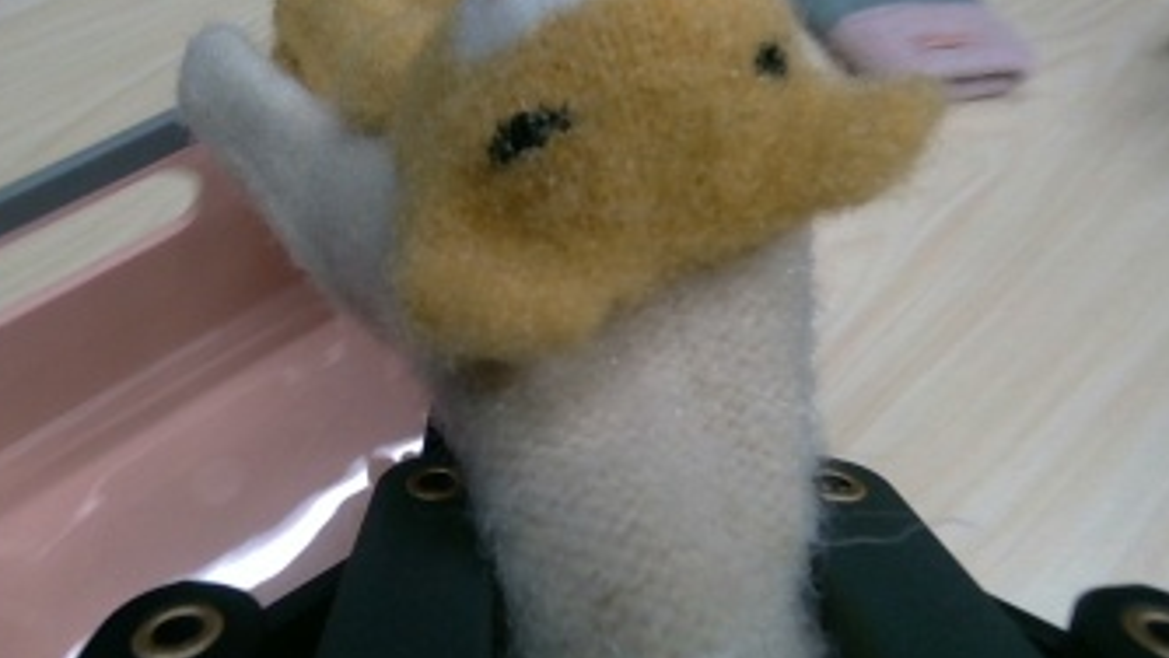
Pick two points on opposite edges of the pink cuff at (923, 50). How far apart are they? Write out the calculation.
Physical size ≈ 8.7 cm
Edges: (834, 50), (1027, 50)
Size in pixels = 1027 - 834 = 193 px
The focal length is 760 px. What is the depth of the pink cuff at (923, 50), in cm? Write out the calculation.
Distance = focal length · physical size / size in pixels = 760 · 8.7 / 193 = 34.3 cm
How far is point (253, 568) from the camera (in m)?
0.23
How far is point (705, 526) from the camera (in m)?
0.07
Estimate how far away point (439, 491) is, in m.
0.08
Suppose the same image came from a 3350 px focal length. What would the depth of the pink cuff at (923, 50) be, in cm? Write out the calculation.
Distance = focal length · physical size / size in pixels = 3350 · 8.7 / 193 = 151.0 cm
